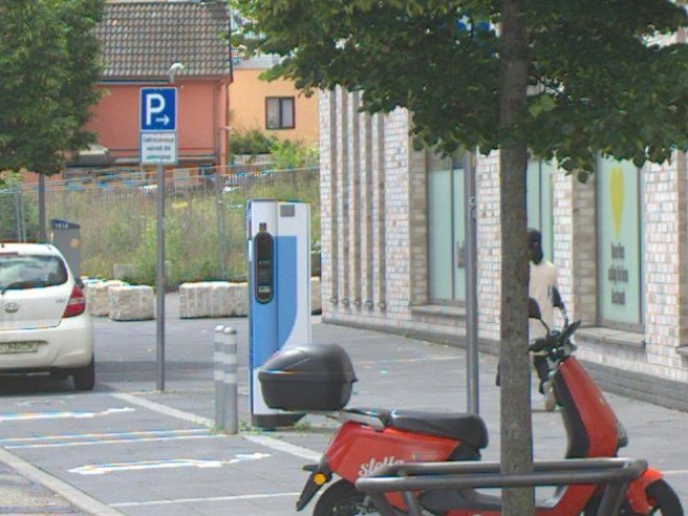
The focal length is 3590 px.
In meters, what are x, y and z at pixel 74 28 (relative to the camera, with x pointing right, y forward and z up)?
(-3.00, 40.06, 2.54)

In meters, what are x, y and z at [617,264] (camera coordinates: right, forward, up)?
(2.59, 34.35, -0.07)

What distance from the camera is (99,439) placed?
28482mm

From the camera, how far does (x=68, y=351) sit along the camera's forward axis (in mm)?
35532

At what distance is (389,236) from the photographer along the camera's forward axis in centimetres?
4870

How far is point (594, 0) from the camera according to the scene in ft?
50.5

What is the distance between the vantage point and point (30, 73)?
130 ft

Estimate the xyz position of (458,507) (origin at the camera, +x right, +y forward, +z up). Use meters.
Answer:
(0.53, 16.60, -1.14)

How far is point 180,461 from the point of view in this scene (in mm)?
25418

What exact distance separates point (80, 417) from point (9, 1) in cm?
934

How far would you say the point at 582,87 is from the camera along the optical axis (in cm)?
1569

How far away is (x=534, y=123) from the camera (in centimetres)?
1551

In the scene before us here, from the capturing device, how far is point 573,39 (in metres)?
16.4
